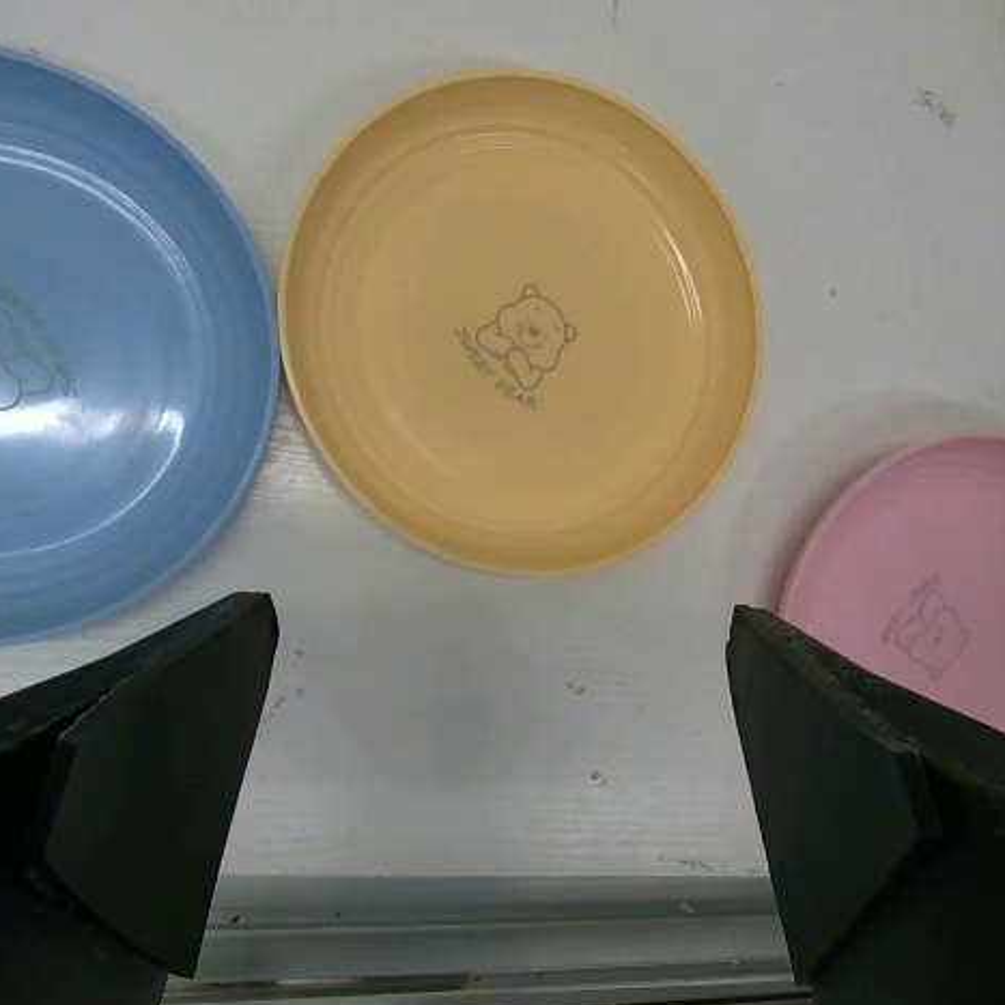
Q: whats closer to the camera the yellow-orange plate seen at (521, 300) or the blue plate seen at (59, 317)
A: The nearer one is the blue plate.
